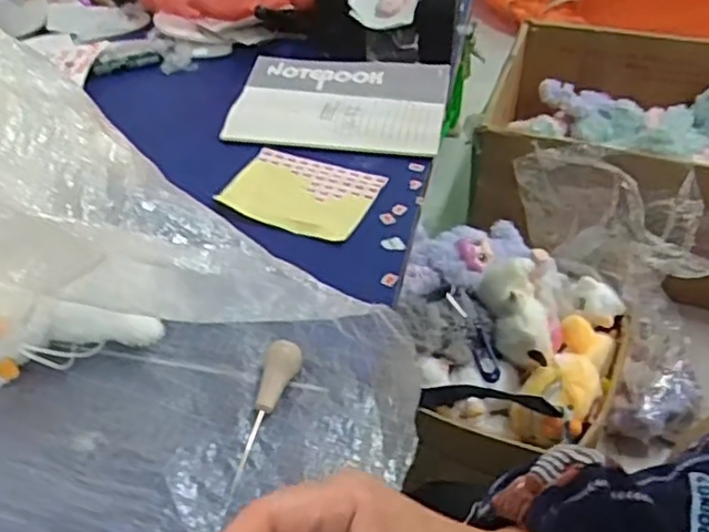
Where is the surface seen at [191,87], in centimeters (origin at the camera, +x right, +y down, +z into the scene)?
(-16.5, -18.1, 73.1)

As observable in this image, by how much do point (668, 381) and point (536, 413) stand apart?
0.325m

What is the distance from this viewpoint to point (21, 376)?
452 millimetres

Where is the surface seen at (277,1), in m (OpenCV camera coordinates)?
(-0.087, -0.298, 0.813)

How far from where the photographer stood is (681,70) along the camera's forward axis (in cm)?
144.6

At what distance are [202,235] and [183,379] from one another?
0.091 metres

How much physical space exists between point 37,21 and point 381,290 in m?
0.566

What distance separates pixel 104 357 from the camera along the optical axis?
1.522 feet

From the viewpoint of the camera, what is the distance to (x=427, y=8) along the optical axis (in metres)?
0.737

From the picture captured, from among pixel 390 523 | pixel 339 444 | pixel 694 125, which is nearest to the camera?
pixel 390 523

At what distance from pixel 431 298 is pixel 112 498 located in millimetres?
569

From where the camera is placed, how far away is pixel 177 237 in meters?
0.450

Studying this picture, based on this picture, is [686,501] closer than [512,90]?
Yes

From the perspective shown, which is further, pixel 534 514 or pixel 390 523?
pixel 534 514

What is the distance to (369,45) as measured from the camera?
77.3cm

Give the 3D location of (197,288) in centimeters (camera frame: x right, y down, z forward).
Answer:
(-8.3, 1.2, 38.2)

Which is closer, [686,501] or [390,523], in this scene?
[390,523]

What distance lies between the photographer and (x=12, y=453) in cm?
40.9

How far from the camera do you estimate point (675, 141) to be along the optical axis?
51.90 inches

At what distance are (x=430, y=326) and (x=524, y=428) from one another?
16.0 cm

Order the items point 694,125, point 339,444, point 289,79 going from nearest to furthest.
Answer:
point 339,444, point 289,79, point 694,125

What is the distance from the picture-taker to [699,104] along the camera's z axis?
55.16 inches

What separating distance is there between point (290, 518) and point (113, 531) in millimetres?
140
